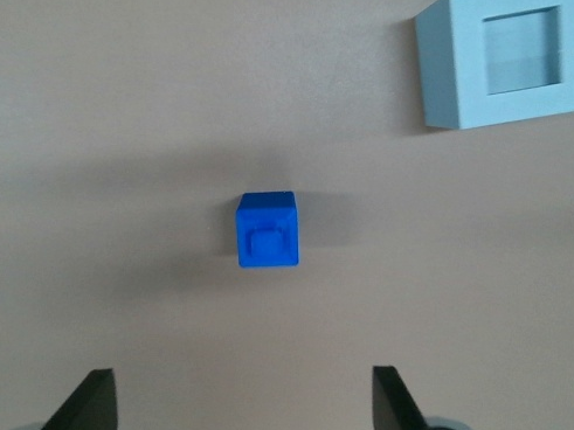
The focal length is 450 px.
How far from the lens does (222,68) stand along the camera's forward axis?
37.1 centimetres

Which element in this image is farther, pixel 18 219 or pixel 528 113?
pixel 18 219

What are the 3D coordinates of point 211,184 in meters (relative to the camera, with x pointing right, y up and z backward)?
(-0.066, 0.027, -0.392)

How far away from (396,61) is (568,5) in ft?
0.401

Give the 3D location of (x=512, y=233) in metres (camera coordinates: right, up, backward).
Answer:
(0.200, -0.016, -0.403)

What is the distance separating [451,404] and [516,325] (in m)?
0.098

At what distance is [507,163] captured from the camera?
1.278 ft

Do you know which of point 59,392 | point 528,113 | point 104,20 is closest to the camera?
point 528,113

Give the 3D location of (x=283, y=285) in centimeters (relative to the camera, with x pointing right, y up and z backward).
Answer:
(-0.3, -6.4, -41.1)

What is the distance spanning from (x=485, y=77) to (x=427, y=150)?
0.092 meters

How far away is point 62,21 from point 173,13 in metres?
0.092

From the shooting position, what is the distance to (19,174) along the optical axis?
387 millimetres

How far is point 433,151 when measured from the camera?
1.270 ft

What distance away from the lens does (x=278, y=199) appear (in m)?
0.366

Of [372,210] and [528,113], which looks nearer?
[528,113]

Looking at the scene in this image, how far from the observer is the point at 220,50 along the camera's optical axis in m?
0.368

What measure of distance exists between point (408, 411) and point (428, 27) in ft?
0.996

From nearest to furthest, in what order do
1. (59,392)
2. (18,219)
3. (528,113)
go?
(528,113)
(18,219)
(59,392)

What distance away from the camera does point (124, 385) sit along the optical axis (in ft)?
1.412

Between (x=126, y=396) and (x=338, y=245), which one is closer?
(x=338, y=245)

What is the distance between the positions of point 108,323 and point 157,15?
0.907 feet

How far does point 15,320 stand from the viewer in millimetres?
416

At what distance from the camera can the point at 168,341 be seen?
0.422m
